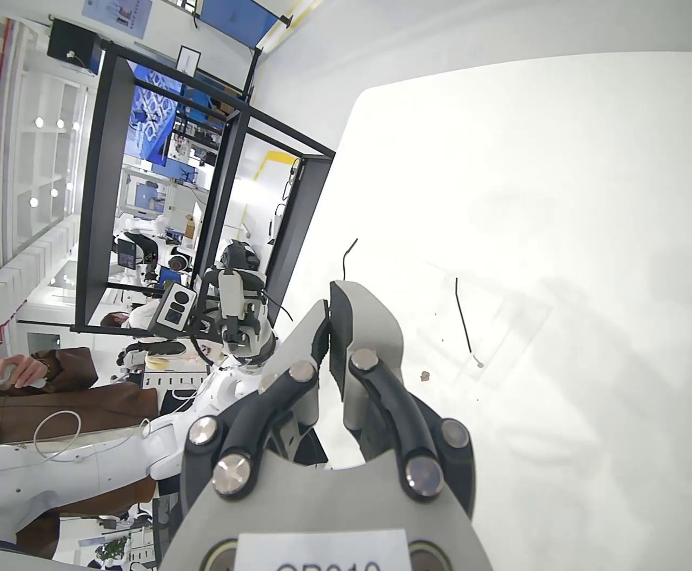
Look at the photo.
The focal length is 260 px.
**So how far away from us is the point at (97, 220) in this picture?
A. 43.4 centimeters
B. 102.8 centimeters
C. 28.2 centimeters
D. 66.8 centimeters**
D.

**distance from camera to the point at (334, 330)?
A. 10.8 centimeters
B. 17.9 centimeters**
A.

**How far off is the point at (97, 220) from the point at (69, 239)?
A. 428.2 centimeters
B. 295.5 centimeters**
A.

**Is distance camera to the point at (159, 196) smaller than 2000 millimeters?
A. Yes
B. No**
B.

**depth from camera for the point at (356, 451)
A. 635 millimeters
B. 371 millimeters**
B.

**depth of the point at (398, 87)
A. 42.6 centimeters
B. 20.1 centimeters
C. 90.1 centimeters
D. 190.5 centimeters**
A.

